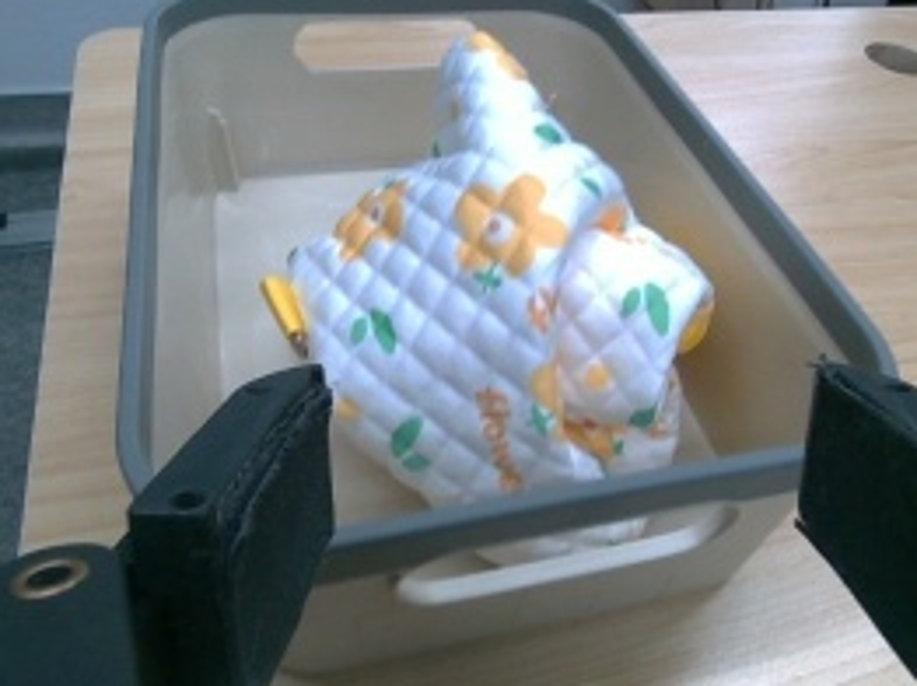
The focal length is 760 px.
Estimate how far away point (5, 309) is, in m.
1.08
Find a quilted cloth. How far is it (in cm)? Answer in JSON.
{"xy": [509, 309], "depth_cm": 18.9}
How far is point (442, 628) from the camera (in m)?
0.21
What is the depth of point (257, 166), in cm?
36.2
